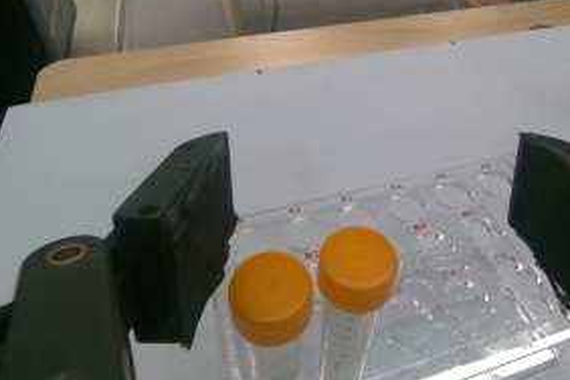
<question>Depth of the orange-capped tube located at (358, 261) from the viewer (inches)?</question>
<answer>4.5 in</answer>
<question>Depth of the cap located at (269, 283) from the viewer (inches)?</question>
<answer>4.2 in</answer>
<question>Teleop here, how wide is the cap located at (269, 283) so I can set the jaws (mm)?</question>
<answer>20 mm</answer>
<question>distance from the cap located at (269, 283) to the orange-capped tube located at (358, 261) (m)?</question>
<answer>0.023 m</answer>
